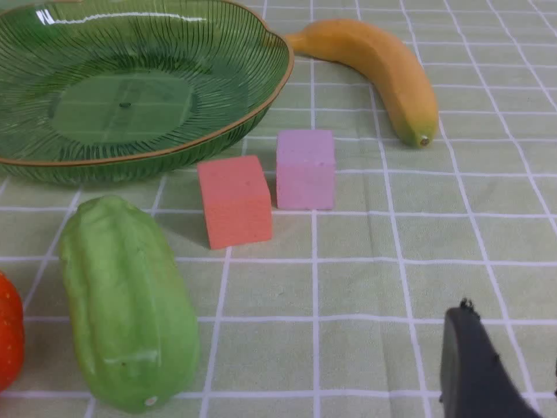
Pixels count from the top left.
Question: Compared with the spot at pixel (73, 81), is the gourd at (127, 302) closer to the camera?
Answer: Yep.

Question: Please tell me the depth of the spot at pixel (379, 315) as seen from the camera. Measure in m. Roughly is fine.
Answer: The camera sees the spot at pixel (379, 315) at a depth of 0.26 m.

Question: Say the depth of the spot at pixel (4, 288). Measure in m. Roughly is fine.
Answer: The spot at pixel (4, 288) has a depth from the camera of 0.23 m.

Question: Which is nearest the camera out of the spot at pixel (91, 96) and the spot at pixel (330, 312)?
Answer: Comparing how far the spot at pixel (91, 96) and the spot at pixel (330, 312) are from the camera, the nearer is the spot at pixel (330, 312).

